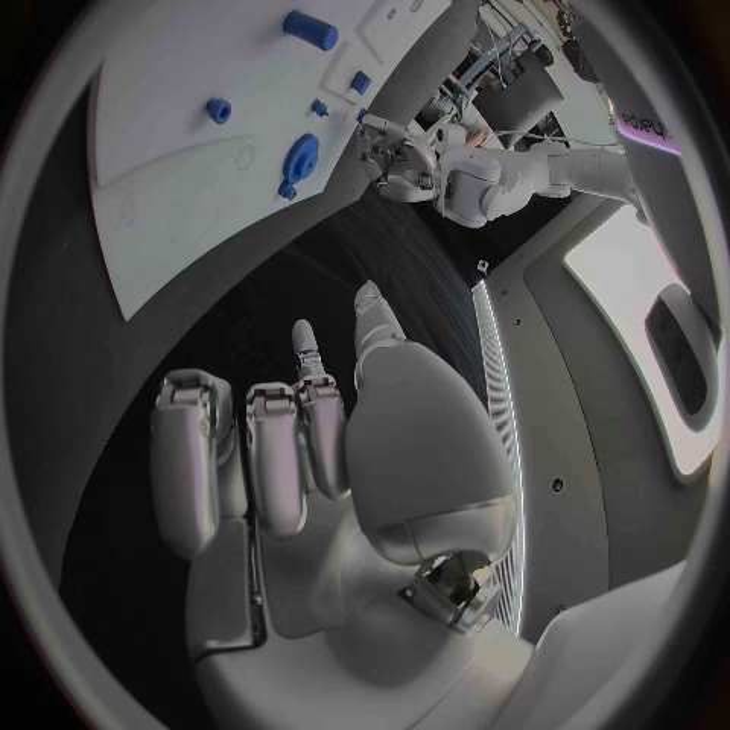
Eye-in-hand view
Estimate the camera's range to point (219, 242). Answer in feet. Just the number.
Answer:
0.6
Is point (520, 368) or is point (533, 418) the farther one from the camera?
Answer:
point (520, 368)
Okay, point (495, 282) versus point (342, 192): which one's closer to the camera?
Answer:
point (342, 192)
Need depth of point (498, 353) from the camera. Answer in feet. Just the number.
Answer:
5.8
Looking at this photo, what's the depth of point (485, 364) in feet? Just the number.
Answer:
6.1
